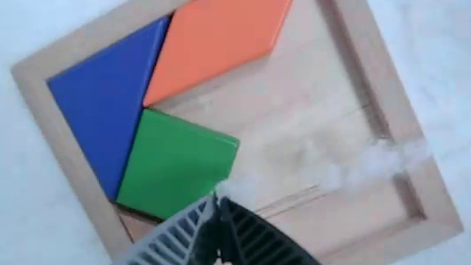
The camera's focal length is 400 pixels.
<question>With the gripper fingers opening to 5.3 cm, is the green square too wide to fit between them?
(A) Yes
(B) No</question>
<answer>(B) No</answer>
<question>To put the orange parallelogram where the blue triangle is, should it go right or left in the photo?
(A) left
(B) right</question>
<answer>(A) left</answer>
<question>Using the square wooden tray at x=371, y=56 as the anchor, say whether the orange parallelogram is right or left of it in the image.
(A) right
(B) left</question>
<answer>(B) left</answer>
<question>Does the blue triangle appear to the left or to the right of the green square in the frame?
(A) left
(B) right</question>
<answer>(A) left</answer>
